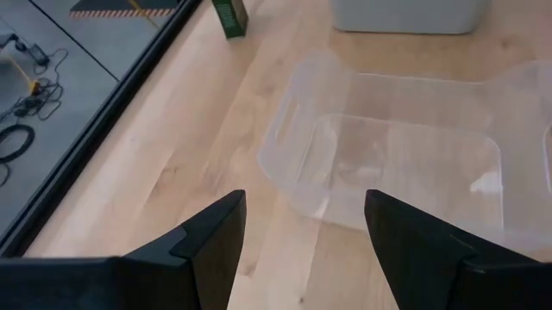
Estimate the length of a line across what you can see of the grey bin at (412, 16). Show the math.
Real span ~ 16.9 cm
Edges: (334, 17), (480, 17)
Span in pixels = 480 - 334 = 146 px
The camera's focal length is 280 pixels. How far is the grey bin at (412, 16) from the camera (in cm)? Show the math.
Depth = focal length * real span / span in pixels = 280 * 16.9 / 146 = 32.4 cm
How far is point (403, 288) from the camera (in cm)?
8.0
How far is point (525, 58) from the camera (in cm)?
30.2
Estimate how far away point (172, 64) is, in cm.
42.6
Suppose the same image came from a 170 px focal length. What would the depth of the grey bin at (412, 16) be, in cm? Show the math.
Depth = focal length * real span / span in pixels = 170 * 16.9 / 146 = 19.7 cm
